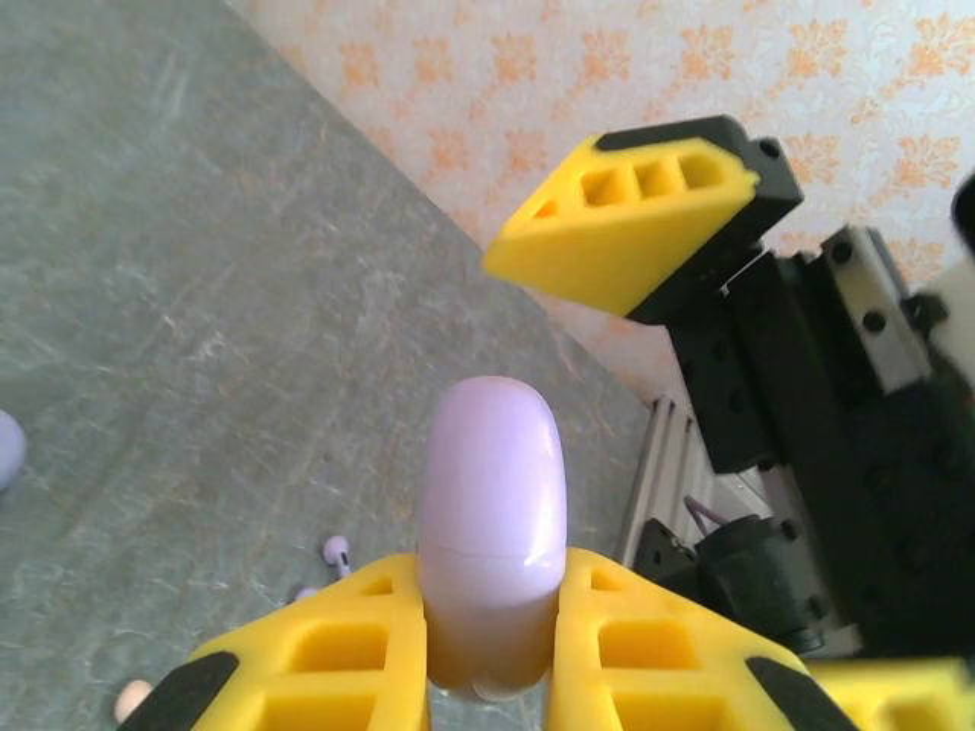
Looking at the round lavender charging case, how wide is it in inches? 0.7 in
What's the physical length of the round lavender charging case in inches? 1.7 in
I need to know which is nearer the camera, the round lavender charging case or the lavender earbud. the round lavender charging case
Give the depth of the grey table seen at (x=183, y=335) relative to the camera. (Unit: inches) 14.8 in
